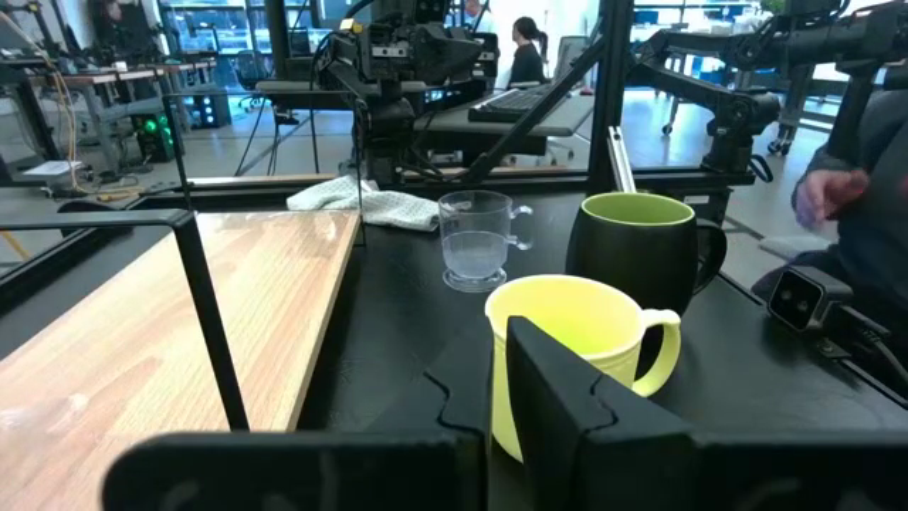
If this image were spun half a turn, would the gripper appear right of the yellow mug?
Yes.
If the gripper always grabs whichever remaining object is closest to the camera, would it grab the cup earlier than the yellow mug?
No.
